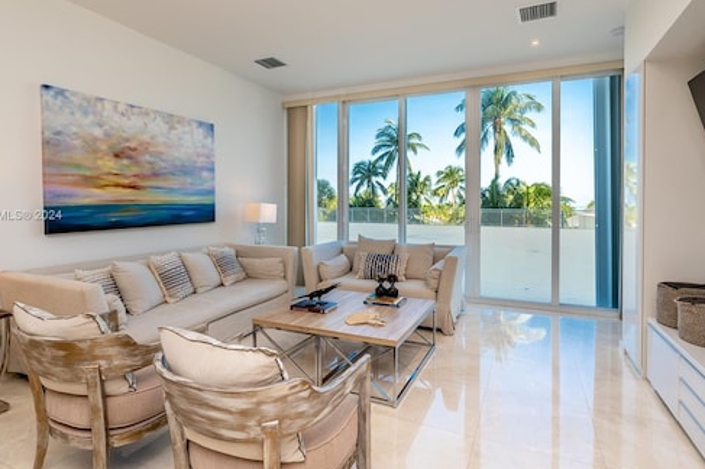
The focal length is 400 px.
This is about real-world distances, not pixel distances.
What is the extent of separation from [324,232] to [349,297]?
97.6 inches

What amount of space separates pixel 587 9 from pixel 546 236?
8.09ft

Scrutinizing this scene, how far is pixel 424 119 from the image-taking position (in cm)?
533

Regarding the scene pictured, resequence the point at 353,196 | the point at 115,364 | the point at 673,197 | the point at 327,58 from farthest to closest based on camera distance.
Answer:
the point at 353,196 > the point at 327,58 > the point at 673,197 > the point at 115,364

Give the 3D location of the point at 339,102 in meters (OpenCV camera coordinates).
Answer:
(-0.20, -1.95, 5.74)

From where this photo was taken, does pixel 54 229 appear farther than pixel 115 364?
Yes

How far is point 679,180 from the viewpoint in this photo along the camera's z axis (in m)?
2.83

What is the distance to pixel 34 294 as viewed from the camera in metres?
2.65

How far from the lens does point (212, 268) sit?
4035mm

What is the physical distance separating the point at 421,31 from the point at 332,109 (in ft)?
7.60

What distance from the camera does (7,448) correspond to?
213 centimetres

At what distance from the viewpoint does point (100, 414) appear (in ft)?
5.66

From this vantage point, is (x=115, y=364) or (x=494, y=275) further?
(x=494, y=275)

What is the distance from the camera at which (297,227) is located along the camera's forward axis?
606cm

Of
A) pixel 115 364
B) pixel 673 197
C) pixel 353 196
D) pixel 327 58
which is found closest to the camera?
pixel 115 364

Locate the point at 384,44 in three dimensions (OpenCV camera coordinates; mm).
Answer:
(330, -2001, 4094)

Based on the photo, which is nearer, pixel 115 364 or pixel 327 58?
pixel 115 364

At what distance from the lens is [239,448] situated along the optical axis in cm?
138

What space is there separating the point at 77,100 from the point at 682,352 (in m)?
4.60

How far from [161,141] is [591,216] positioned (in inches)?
190

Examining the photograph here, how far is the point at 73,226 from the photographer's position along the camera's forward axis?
10.7 ft

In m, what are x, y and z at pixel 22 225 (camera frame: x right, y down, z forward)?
(-2.53, -0.08, 2.97)

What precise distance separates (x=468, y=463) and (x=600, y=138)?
4051 millimetres
